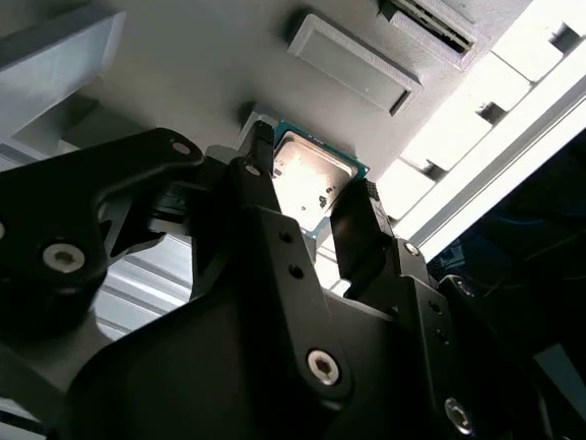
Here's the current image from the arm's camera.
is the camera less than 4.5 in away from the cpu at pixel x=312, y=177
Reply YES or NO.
NO
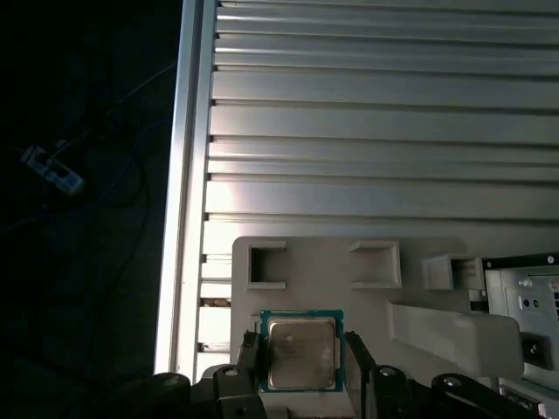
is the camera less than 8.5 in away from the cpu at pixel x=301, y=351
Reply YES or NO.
YES
